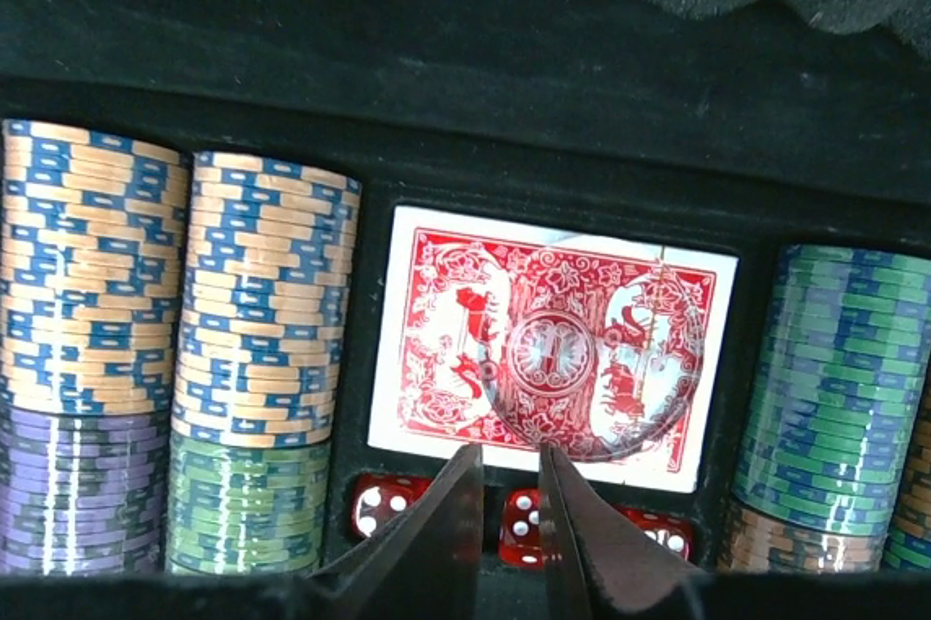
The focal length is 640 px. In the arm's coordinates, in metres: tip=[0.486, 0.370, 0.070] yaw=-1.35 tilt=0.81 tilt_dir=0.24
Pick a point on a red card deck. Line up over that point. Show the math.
Red card deck: at (555, 344)
Going straight down, the gripper lands at: (510, 444)
Offset right in the picture ≈ 0.012 m
Offset up in the picture ≈ 0.027 m
Picture right, in the arm's axes = (cos(yaw), sin(yaw)) = (cos(-1.35), sin(-1.35)) = (0.219, -0.976)
Picture up, in the arm's axes = (-sin(yaw), cos(yaw)) = (0.976, 0.219)
Move = offset right × picture right + offset up × picture up = 0.012 × (0.219, -0.976) + 0.027 × (0.976, 0.219) = (0.029, -0.006) m
Target = tip + move = (0.486, 0.370) + (0.029, -0.006) = (0.515, 0.364) m
Length of the move = √(0.029² + (-0.006)²) = 0.030 m
Lined up before moving (within 0.02 m)? 0.030 ≥ 0.02, so no
